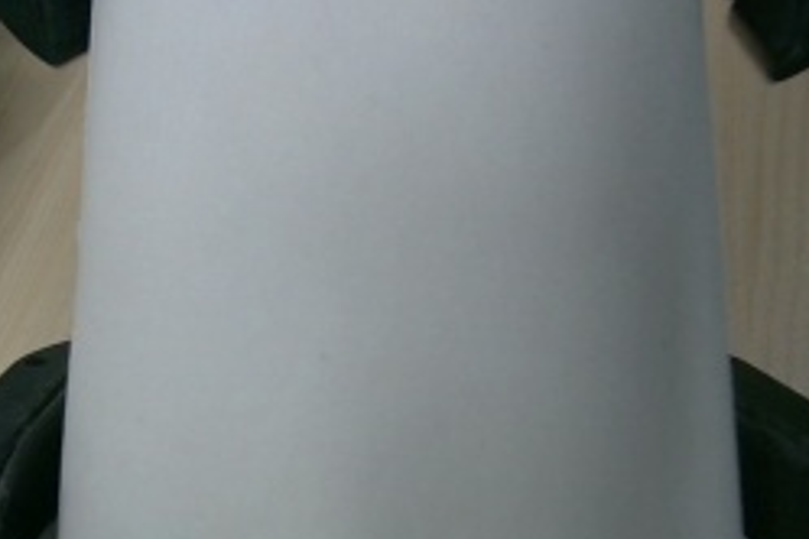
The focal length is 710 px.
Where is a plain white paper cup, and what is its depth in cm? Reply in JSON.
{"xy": [404, 310], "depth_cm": 5.0}
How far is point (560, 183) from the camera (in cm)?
5.1
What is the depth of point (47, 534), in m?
0.073
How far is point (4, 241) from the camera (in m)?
0.235
